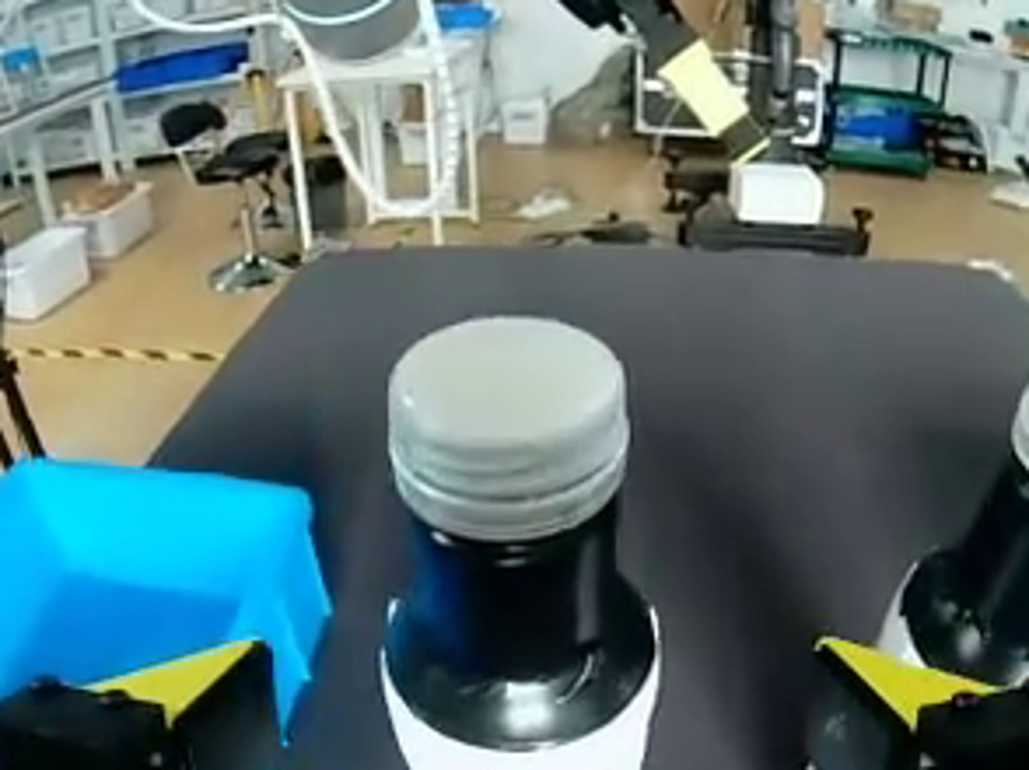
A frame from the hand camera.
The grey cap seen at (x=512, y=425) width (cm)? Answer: 3.7 cm
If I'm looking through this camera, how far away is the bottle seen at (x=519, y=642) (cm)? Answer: 12.7 cm
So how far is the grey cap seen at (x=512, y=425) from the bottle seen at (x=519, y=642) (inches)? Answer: 1.7 in
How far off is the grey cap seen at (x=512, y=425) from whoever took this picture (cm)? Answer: 10.8 cm
